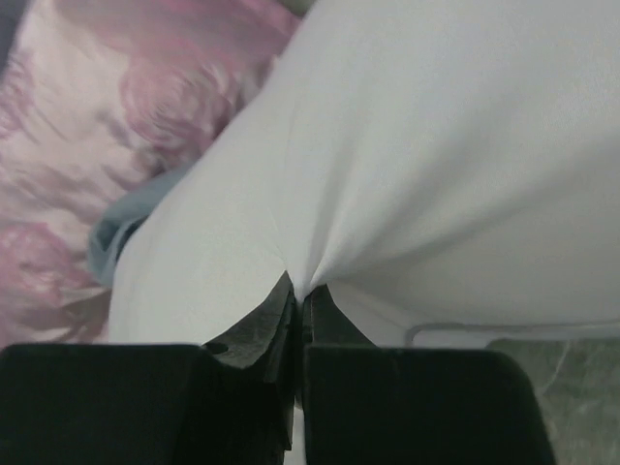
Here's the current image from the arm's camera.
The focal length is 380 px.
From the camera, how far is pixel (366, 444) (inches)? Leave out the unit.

1.1

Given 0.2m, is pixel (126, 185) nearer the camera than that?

No

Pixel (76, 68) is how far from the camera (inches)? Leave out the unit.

16.9

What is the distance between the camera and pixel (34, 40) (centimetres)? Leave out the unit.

46.3

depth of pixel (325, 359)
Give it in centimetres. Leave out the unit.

3.4

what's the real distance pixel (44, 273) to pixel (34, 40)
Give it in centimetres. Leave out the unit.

29.3

